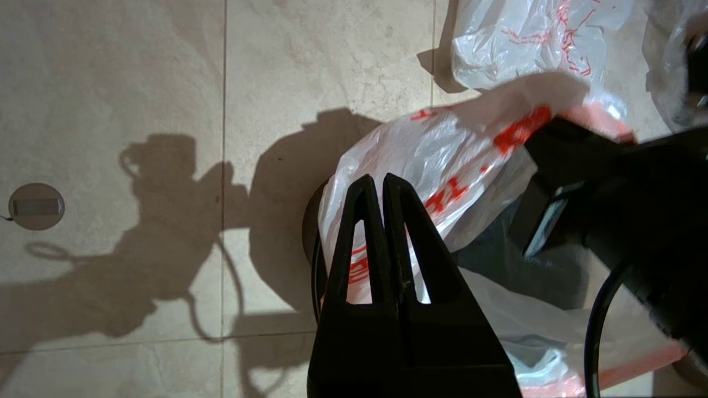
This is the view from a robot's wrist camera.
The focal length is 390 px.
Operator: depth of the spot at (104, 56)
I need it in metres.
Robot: 0.477 m
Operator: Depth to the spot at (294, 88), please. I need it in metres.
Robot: 0.540 m
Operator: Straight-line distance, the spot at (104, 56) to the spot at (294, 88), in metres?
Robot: 0.239 m
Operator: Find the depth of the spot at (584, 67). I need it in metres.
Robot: 0.565 m
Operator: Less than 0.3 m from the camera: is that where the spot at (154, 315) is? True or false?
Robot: false
